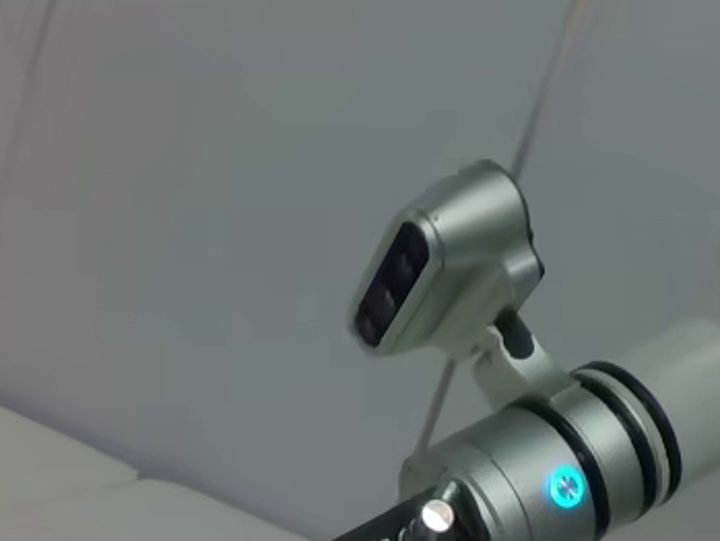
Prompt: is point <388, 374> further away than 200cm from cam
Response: No.

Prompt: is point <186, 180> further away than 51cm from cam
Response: Yes.

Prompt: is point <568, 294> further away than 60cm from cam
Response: Yes.

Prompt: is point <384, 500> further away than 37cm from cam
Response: Yes.

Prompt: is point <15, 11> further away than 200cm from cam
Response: No.

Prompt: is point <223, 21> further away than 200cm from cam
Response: No.

